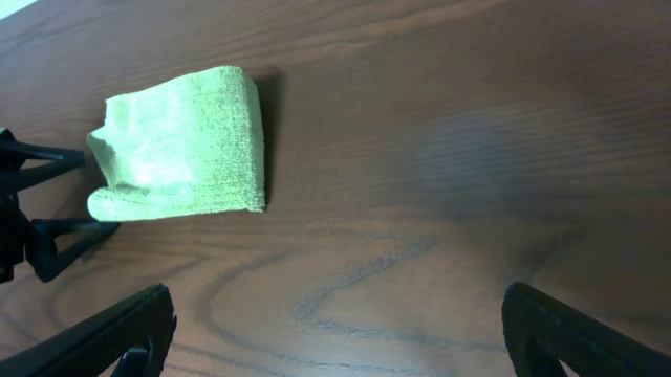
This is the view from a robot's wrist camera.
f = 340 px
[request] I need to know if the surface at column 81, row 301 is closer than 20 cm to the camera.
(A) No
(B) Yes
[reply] (A)
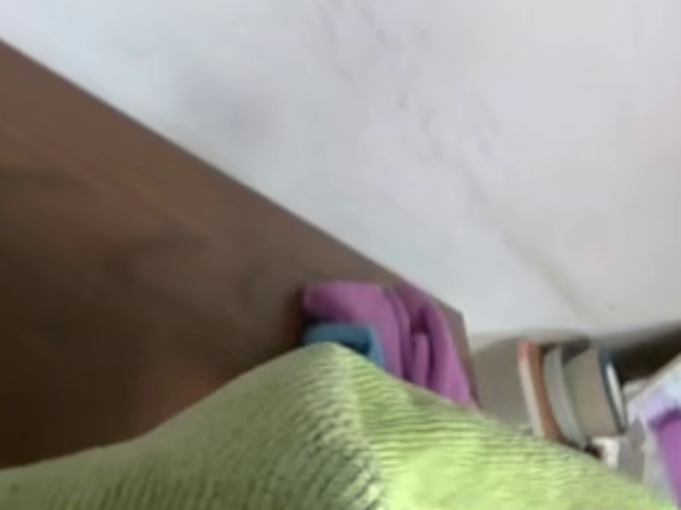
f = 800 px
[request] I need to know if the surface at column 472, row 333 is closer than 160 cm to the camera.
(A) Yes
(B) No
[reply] (A)
